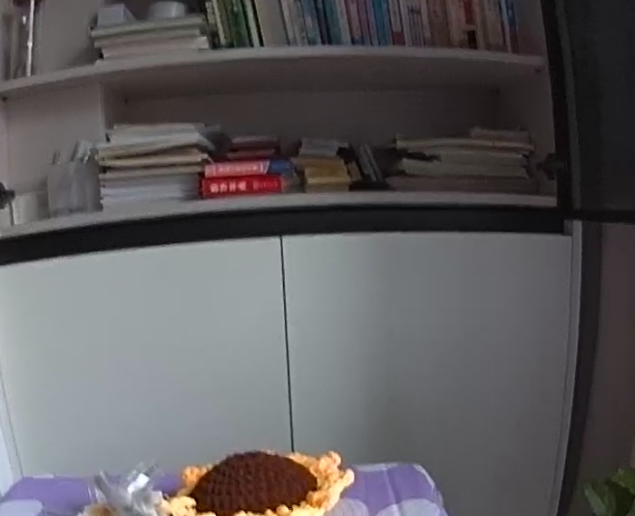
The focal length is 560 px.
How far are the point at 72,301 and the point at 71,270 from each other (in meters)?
0.053

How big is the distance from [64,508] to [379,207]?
676 mm

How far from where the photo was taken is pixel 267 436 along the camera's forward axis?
3.055ft

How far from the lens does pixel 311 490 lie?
0.552 metres

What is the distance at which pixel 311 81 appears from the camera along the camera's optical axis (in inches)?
44.30

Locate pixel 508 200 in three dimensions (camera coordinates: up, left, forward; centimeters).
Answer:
(11.3, -33.6, 95.7)

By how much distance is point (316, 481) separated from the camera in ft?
1.849

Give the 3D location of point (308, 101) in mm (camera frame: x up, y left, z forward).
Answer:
(353, 17, 1217)

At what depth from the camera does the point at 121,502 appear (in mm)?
536

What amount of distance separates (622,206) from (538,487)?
573mm

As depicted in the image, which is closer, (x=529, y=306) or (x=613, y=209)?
(x=613, y=209)

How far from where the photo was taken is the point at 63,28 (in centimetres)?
93.2

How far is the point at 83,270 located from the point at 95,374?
0.181m

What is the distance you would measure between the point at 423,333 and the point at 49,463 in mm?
722

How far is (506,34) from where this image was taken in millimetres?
1068

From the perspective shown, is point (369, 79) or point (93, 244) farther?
point (369, 79)

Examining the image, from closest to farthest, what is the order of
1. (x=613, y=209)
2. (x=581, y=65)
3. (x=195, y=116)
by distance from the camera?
1. (x=613, y=209)
2. (x=581, y=65)
3. (x=195, y=116)

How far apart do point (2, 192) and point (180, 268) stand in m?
0.368

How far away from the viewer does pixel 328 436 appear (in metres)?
0.942

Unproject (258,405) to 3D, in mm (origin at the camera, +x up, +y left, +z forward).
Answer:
(-251, 100, 926)

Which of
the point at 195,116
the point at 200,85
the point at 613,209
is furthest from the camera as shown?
the point at 195,116

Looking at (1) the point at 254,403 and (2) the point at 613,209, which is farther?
(1) the point at 254,403

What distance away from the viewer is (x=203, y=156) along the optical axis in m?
0.950
